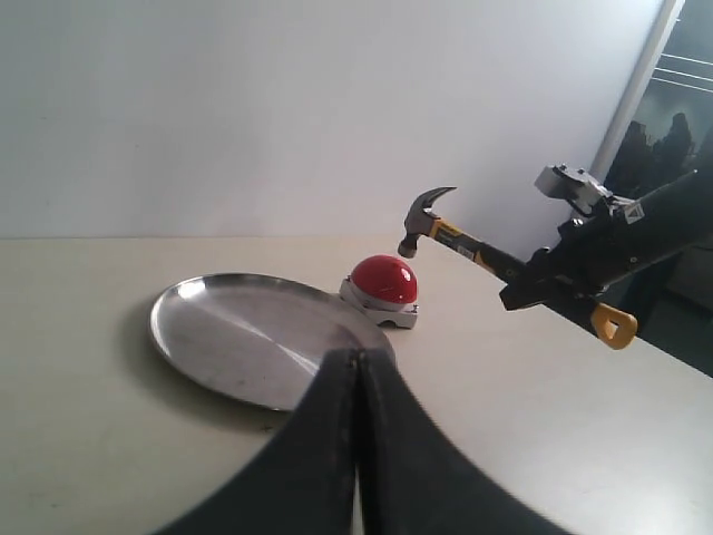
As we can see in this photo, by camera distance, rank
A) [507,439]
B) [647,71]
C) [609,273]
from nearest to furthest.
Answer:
[609,273] → [507,439] → [647,71]

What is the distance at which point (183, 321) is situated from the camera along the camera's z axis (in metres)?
0.541

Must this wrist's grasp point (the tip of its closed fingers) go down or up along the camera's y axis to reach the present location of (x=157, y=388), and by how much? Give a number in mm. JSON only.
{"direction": "down", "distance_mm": 89}

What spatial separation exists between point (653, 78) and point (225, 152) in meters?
0.964

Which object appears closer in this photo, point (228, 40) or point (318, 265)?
point (228, 40)

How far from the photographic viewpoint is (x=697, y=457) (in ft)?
1.989

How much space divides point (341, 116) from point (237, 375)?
0.451 meters

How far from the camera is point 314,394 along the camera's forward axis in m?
0.094

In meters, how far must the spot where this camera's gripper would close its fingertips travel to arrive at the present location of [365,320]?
0.539

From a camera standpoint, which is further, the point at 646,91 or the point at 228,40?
the point at 646,91

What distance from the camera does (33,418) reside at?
0.393 metres

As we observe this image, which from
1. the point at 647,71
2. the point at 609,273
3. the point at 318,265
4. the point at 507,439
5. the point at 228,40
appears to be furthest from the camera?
the point at 647,71

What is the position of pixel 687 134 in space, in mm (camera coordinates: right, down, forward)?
(798, -260, 1327)

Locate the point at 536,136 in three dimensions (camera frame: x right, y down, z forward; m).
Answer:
(0.362, -0.212, 1.098)

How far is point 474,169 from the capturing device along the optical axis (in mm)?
1050

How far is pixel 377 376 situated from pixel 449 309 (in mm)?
709

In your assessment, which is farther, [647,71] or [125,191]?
[647,71]

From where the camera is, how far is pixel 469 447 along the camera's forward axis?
19.95 inches

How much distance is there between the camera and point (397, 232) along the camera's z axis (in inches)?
39.95

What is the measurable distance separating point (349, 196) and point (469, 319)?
28.2cm

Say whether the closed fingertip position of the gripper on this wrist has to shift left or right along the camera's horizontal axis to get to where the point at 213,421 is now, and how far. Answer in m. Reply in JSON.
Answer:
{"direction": "left", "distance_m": 0.114}

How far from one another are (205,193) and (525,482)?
1.702 ft

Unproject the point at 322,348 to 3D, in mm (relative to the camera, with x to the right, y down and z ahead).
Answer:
(-35, 113, 589)

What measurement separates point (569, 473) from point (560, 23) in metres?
0.786

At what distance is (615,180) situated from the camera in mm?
1287

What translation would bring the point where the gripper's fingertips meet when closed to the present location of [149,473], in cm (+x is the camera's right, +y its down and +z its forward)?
(-14.1, 12.5, 25.7)

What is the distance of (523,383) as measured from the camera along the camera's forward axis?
0.648 meters
